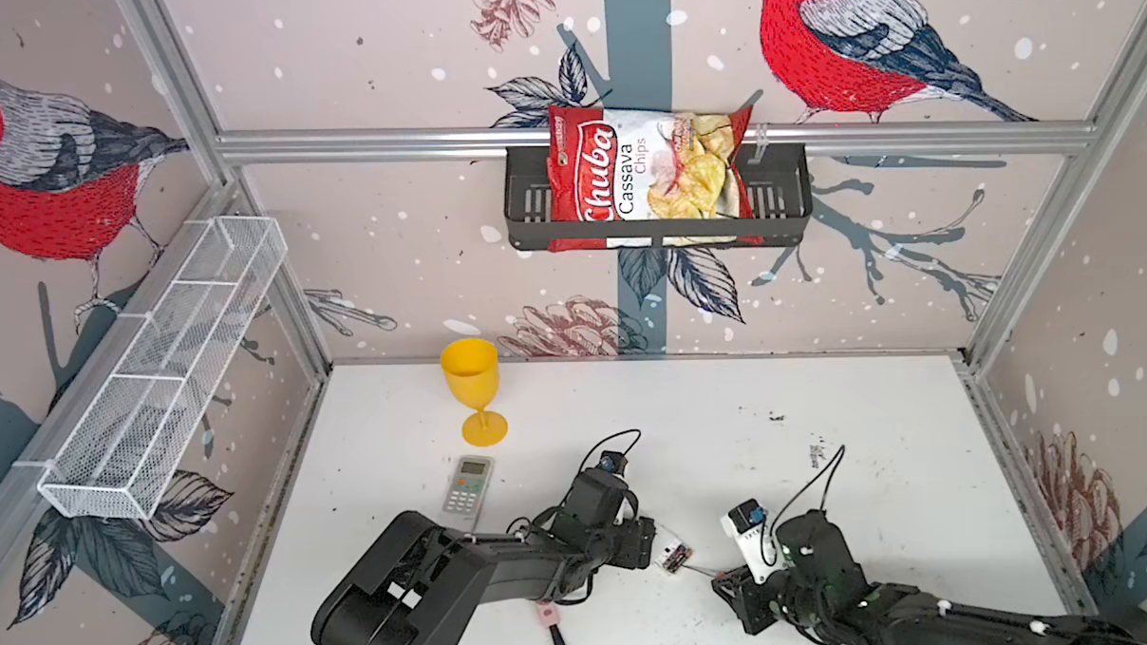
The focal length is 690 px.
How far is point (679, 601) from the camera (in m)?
0.940
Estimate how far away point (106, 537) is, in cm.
77.0
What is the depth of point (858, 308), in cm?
121.8
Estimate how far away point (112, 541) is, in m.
0.780
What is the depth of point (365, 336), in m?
1.230
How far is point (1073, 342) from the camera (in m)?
1.009
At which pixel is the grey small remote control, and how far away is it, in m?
(470, 483), 1.059 m
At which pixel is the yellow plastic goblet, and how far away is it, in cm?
(472, 365), 104.8 cm
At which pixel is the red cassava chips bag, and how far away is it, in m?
(616, 178), 0.885 m
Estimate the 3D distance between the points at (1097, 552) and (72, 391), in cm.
128.8
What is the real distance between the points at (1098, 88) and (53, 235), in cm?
126.2
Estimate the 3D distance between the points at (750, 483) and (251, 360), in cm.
79.9
